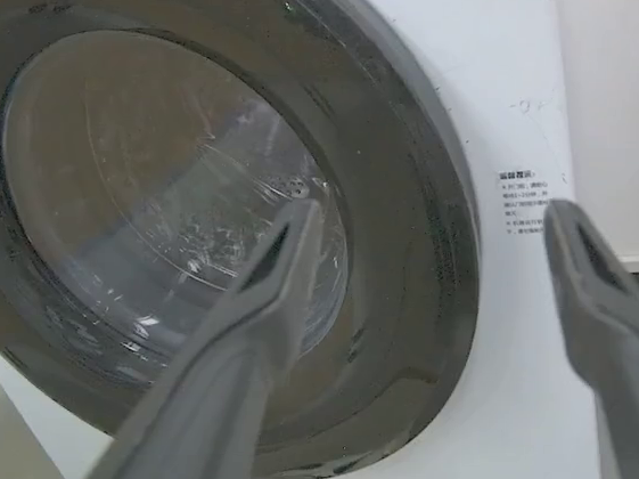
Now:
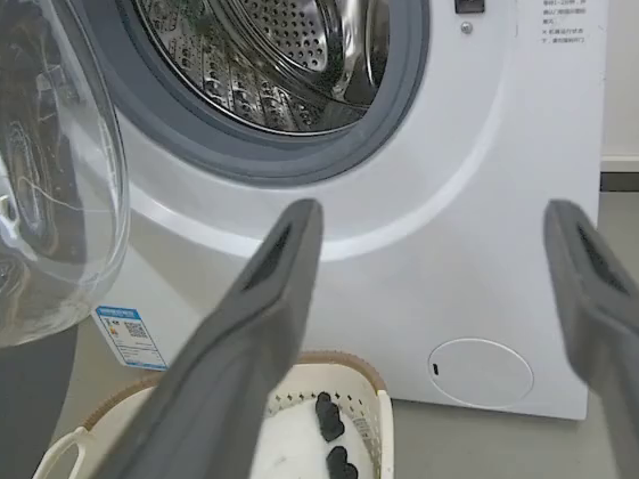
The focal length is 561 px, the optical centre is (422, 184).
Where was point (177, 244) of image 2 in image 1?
hidden
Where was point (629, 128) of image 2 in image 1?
[625, 230]
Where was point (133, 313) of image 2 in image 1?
out of view
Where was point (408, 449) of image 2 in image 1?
out of view
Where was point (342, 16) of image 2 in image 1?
hidden
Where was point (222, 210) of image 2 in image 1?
hidden
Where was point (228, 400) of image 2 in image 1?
on the gripper
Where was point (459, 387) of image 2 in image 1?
out of view
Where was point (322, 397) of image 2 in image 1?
out of view
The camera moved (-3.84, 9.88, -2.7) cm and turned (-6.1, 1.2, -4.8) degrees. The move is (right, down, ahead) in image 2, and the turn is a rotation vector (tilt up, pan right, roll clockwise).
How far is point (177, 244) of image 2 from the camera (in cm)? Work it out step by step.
Match in image 1: hidden, so can't triangulate
Depth ~ 59.8 cm
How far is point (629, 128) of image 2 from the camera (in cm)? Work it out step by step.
Match in image 1: (625, 230)
Lens distortion: small
With the camera's turn undone = (625, 230) rotated by (6.1, -1.2, 4.8) degrees = (609, 186)
Parallax in y = 186 - 128 = 58 px
Pixels from centre = 186 - 184 = 2 px
Depth = (focal length * move down - pixels from centre * move ahead) / parallax = (561 * 9.88 - 2 * (-2.7)) / 58 = (5542.68 - (-5.4)) / 58 = 5548.08 / 58 = 95.7 cm
